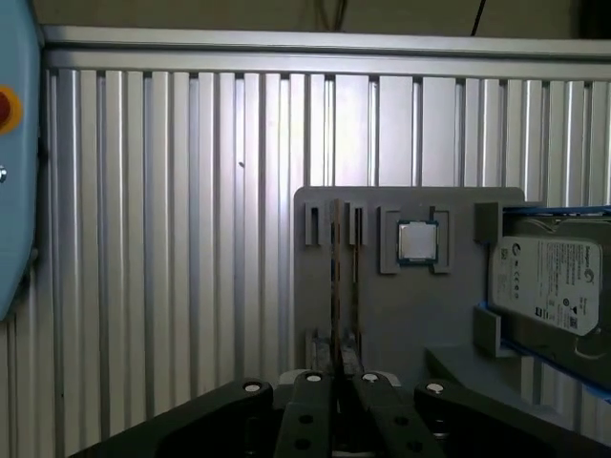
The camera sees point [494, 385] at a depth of 26.5 cm.
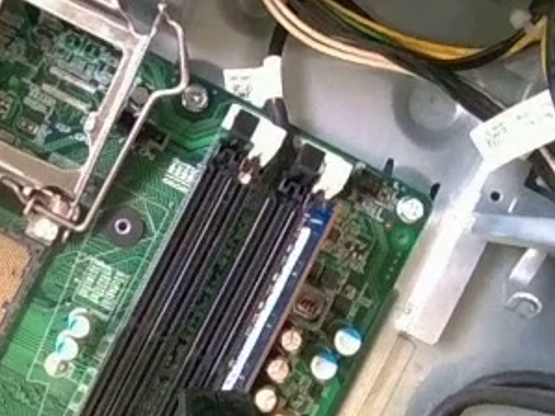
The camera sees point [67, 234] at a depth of 20.6 cm.
